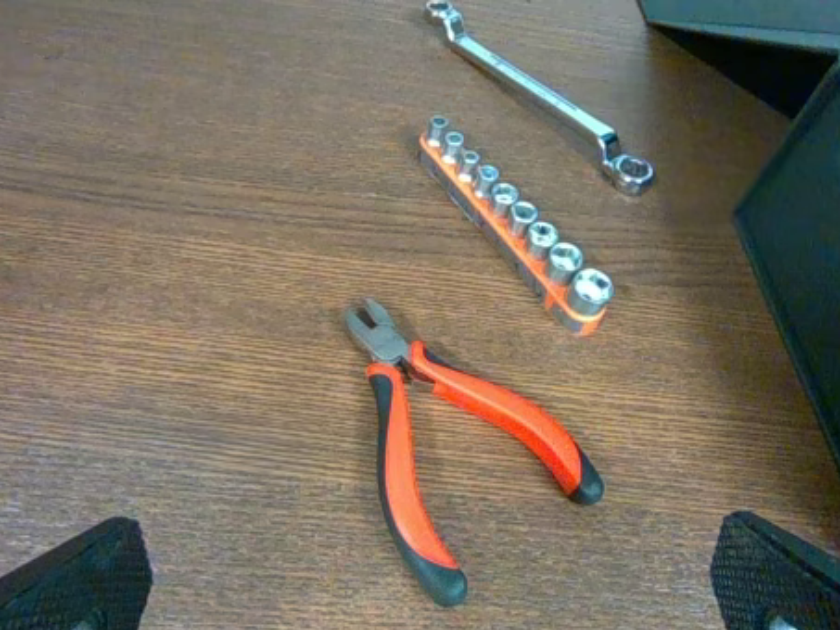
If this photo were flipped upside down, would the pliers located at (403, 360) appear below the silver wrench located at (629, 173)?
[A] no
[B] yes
[A] no
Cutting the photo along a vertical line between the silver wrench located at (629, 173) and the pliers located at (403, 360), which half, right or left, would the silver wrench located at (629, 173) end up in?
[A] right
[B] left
[A] right
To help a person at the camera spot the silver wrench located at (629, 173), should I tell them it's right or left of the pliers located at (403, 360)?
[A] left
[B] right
[B] right
